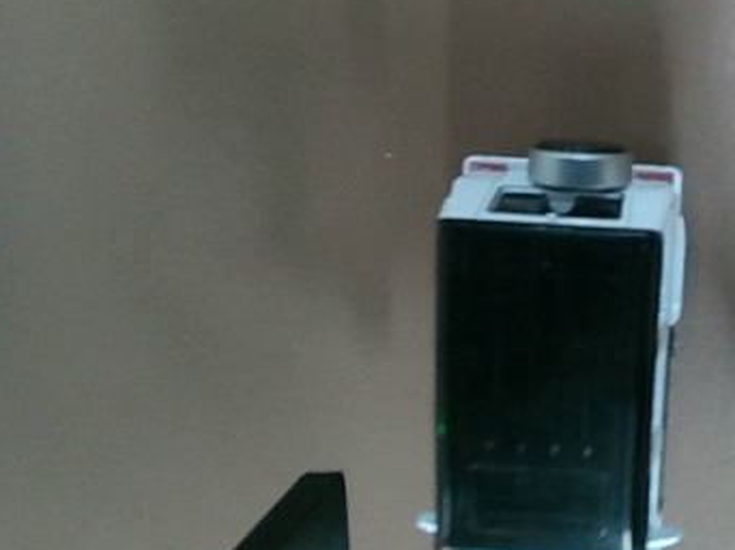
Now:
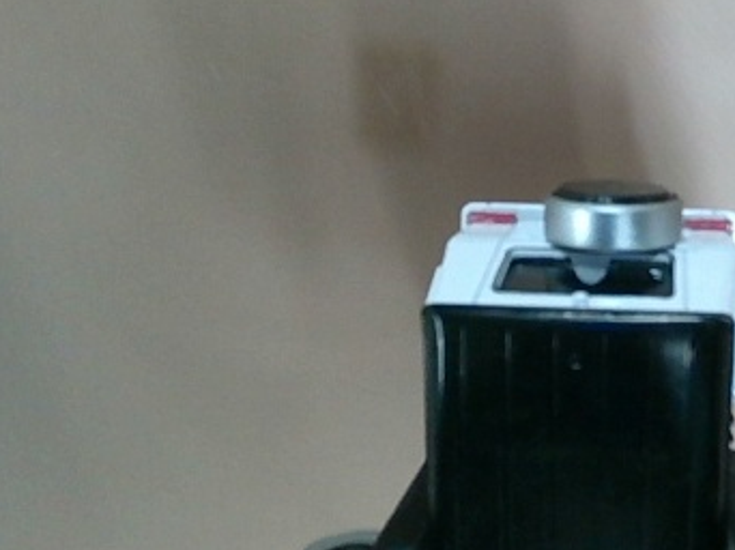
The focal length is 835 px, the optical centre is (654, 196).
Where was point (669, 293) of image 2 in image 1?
moved
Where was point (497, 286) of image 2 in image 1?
moved
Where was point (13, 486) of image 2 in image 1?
[55, 548]
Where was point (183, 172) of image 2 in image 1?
[327, 262]
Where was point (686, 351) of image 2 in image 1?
moved
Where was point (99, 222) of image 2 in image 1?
[222, 293]
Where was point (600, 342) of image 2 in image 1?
moved
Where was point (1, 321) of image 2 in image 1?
[87, 373]
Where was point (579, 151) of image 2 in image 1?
out of view
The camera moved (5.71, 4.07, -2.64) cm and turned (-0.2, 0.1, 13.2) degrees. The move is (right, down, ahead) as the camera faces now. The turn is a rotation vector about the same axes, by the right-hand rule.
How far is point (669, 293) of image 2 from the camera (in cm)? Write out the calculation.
Same point in image 1: it moved, so can't triangulate
Estimated depth ≈ 12.2 cm
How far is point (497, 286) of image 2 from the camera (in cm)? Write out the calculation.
Same point in image 1: it moved, so can't triangulate
Estimated depth ≈ 11.9 cm
